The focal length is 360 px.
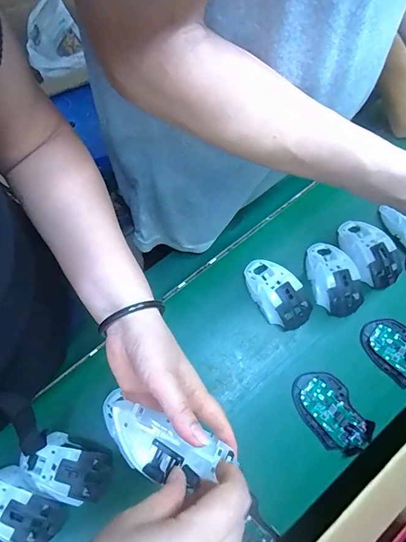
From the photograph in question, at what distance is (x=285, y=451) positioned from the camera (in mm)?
492

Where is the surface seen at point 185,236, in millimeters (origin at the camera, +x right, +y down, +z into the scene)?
(-26, -48, 526)

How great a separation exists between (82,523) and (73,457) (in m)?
0.08

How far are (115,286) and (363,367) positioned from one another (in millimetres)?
397

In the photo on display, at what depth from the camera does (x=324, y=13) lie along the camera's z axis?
275 millimetres

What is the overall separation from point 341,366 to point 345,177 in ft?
1.02

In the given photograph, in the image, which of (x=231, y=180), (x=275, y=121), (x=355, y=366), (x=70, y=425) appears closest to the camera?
(x=275, y=121)

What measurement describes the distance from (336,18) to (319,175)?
0.374 ft

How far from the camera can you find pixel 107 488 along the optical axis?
443 mm

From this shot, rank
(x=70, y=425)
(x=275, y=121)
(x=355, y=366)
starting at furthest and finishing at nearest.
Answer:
(x=355, y=366) → (x=70, y=425) → (x=275, y=121)

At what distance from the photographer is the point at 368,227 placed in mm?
578

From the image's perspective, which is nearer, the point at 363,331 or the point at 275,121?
the point at 275,121

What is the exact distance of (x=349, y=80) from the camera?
13.73 inches

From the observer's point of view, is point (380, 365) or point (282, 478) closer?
point (282, 478)

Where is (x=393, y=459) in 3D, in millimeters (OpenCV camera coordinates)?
(204, 203, 395)

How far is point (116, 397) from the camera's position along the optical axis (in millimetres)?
482

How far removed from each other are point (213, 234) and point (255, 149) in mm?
256

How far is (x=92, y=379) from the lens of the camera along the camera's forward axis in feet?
1.66

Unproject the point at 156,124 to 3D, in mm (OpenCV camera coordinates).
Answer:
(-47, -146, 364)

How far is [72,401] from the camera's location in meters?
0.49

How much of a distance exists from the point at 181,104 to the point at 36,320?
9.62 inches

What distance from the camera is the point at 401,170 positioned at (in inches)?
11.99

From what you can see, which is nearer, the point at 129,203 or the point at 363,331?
the point at 129,203
